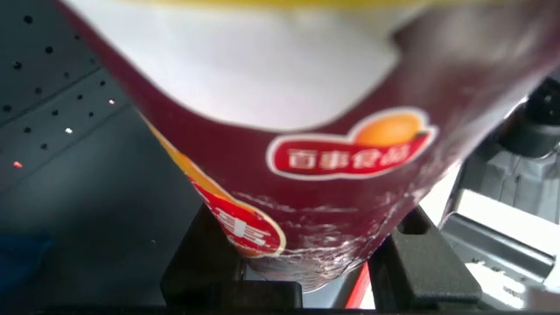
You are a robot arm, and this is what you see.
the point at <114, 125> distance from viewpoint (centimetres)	31.1
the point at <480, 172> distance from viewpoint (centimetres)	48.7
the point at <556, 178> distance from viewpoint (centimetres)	46.5
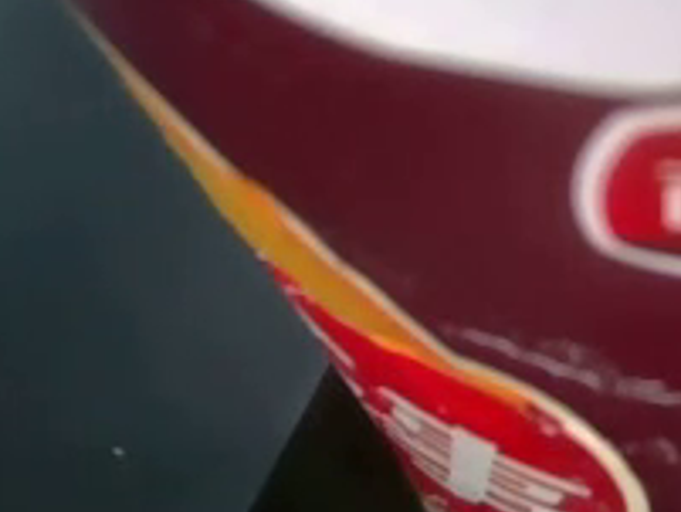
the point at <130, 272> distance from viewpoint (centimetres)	29.1
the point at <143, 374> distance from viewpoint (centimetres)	27.8
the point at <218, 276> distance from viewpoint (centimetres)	29.0
